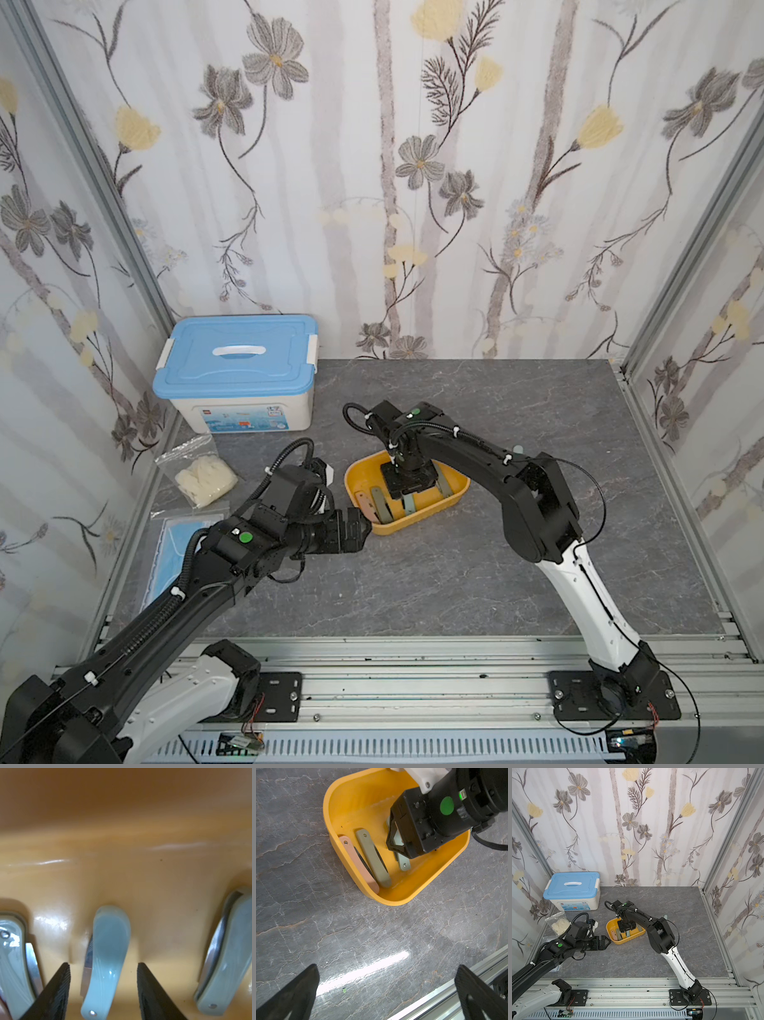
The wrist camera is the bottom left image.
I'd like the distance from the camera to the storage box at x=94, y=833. 0.07 m.
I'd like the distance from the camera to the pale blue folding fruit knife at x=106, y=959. 0.09 m.
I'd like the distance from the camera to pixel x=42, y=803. 0.06 m.
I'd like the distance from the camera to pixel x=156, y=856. 0.08 m.
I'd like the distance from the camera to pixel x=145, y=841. 0.08 m.
